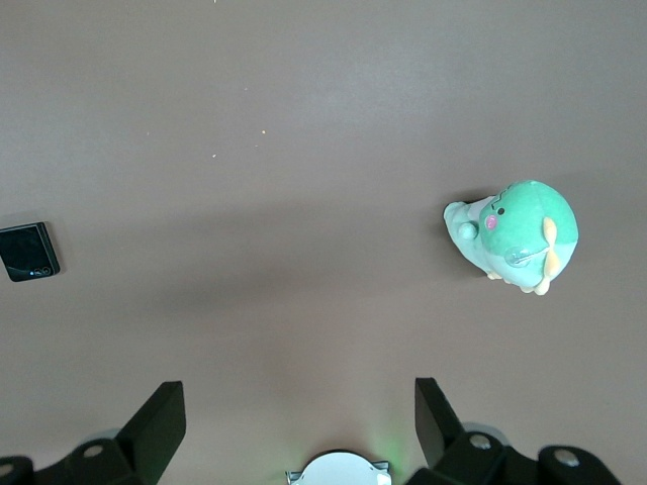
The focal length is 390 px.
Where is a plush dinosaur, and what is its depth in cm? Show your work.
Location: (520, 234)
Endpoints: (501, 192), (533, 291)
Size in pixels = √((533 - 501)² + (291 - 192)²) = 104 px
Physical size ≈ 12.3 cm
Depth = focal length × physical size / size in pixels = 390 × 12.3 / 104 = 46.1 cm
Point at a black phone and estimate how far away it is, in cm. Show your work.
Location: (27, 255)
Endpoints: (22, 226), (33, 278)
Size in pixels = √((33 - 22)² + (278 - 226)²) = 53 px
Physical size ≈ 8.2 cm
Depth = focal length × physical size / size in pixels = 390 × 8.2 / 53 = 60.3 cm
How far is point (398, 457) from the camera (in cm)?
70.7
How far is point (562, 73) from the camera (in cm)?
54.4
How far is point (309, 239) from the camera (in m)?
0.603
